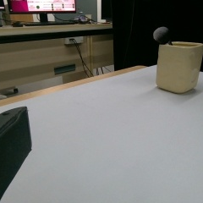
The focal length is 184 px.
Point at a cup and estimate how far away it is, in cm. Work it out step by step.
Position in the image: (178, 67)
Edge pixels: (157, 65), (200, 69)
Size in pixels = √((200 − 157)² + (69 − 65)²) = 43 px
Actual size ≈ 9.5 cm
Depth = focal length × actual size ÷ size in pixels = 184 × 9.5 ÷ 43 = 40.7 cm
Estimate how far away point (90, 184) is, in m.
0.20
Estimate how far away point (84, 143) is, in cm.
27.0
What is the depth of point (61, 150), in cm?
25.5
